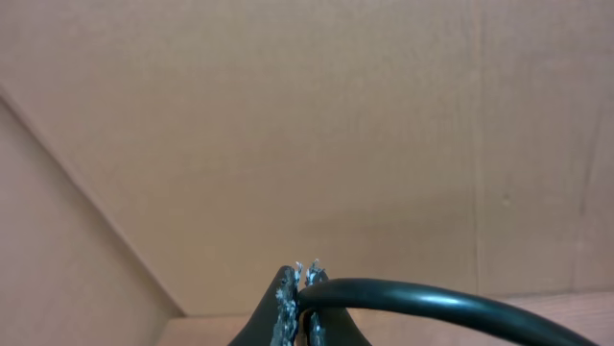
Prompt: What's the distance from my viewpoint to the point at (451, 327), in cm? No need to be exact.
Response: 56 centimetres

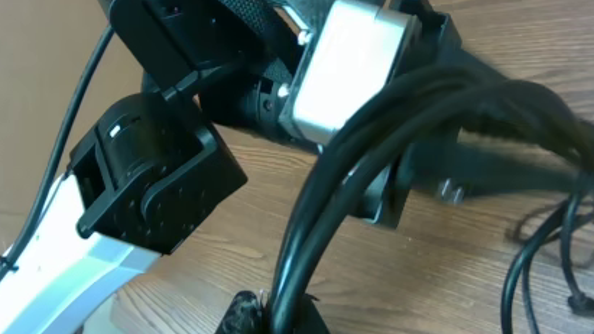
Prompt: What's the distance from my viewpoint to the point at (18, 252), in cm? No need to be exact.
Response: 28 centimetres

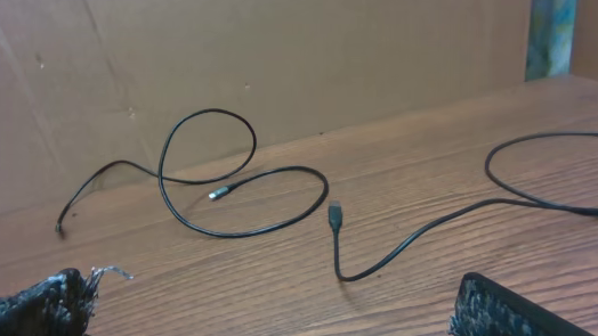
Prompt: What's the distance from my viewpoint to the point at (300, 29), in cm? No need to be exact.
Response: 57 centimetres

